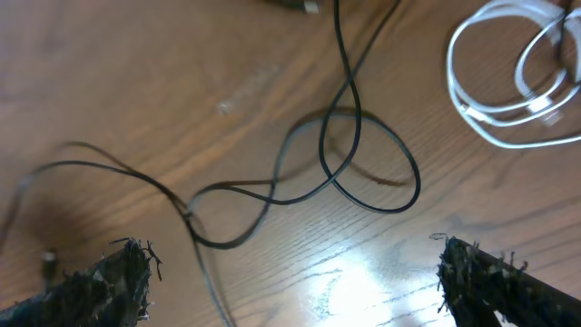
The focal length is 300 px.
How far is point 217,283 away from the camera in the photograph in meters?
0.353

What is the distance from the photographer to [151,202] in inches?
14.15

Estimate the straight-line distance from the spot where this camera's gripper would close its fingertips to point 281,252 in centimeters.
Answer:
24.6

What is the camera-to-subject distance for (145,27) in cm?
33.4

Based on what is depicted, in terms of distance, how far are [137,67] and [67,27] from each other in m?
0.108

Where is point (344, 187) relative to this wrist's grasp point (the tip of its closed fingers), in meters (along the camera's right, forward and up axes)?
(0.059, 0.214, 0.008)

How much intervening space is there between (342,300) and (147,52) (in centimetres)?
35.7

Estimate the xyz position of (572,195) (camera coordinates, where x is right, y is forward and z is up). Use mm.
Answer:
(259, 266, -31)

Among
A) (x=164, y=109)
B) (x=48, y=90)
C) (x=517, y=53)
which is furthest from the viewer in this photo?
(x=48, y=90)

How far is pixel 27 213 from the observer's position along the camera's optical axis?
40.3 centimetres

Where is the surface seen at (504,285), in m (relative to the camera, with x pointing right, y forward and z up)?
(0.050, 0.068, -0.029)

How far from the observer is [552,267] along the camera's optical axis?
0.276m

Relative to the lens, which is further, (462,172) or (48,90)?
(48,90)

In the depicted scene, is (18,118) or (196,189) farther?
(18,118)

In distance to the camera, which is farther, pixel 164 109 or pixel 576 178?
pixel 164 109

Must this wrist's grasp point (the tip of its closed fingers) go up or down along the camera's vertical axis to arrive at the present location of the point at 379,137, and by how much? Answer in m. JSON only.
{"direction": "up", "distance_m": 0.060}

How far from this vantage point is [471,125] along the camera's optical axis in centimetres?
27.6

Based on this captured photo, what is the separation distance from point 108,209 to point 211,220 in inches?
5.65

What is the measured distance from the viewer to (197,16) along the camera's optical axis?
1.051ft

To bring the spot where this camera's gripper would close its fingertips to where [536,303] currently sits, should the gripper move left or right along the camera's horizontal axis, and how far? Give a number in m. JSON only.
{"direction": "right", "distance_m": 0.051}

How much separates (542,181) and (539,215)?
3.3 centimetres

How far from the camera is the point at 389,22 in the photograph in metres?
0.281

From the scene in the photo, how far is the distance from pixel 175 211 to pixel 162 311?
0.136m

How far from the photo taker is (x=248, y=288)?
0.346 m

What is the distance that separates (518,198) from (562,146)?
0.190 feet

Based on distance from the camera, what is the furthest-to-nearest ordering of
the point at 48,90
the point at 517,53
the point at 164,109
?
the point at 48,90
the point at 164,109
the point at 517,53

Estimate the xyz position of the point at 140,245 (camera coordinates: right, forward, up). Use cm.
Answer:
(-18.7, 37.0, -10.5)
